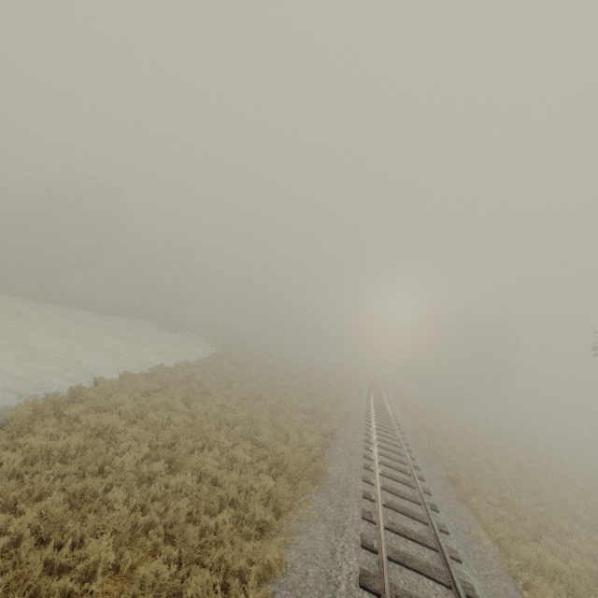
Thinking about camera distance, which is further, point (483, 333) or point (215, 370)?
point (483, 333)

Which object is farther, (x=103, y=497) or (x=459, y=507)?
(x=459, y=507)

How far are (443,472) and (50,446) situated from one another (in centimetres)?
1607

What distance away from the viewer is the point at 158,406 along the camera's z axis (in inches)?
479

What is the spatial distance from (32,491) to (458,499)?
1367 cm

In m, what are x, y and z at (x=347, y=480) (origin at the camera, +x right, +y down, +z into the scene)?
(1.66, 6.25, 10.29)

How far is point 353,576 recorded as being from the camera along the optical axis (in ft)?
19.3

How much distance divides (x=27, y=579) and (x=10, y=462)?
11.3ft

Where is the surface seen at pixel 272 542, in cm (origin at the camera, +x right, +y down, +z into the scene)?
(-60, 553, 679)

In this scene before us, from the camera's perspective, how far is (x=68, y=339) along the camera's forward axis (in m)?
21.8

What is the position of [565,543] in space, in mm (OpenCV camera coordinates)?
(10204, 9347, 11438)

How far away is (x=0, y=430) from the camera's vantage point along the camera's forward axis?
26.5 ft

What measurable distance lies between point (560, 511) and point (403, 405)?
21085 millimetres

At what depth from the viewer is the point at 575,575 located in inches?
353

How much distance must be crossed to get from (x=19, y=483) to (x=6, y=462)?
109 cm

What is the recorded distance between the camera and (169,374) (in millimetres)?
16812

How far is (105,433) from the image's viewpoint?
9273mm

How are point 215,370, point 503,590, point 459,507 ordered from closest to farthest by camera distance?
point 503,590
point 459,507
point 215,370

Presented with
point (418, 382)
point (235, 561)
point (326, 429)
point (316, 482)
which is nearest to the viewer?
point (235, 561)

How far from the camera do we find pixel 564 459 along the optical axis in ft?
103

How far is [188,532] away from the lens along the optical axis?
588 cm
